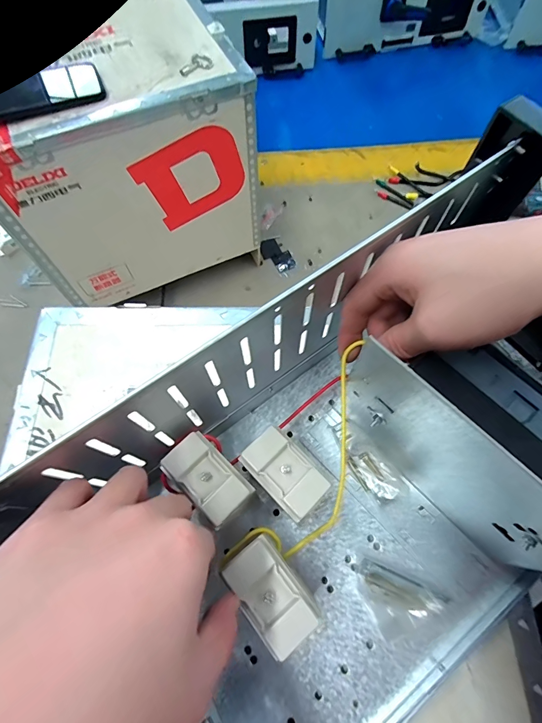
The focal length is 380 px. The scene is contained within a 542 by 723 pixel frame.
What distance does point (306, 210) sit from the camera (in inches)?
42.28

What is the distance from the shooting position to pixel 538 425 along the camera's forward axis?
9.16 inches

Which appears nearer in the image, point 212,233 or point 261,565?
point 261,565

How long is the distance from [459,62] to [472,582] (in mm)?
1841

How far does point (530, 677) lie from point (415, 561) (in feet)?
0.358

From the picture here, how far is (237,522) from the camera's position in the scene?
1.049 feet

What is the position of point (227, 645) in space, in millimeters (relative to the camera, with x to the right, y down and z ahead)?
(-21, 137, 183)

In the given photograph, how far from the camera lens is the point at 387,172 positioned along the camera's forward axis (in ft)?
3.653

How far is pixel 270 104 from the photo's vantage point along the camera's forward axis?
1.404 metres

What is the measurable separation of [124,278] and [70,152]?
286 mm

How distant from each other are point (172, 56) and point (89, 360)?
52.2 cm

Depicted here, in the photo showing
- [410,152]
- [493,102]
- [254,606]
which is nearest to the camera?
[254,606]

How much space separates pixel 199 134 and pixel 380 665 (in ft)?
2.334

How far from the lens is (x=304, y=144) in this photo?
5.034 ft

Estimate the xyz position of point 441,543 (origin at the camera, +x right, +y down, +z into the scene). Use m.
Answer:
(0.139, 0.148, 0.309)

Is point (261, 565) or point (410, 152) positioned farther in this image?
point (410, 152)

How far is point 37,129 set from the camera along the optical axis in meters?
0.529

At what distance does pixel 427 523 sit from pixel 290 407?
150mm

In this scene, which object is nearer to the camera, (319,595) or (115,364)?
(319,595)

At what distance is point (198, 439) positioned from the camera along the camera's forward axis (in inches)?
10.60

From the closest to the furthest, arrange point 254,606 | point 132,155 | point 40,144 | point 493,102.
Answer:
point 254,606 → point 40,144 → point 132,155 → point 493,102

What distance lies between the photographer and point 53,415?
1.191 ft

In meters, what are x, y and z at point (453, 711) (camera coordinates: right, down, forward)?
(0.132, 0.252, 0.273)
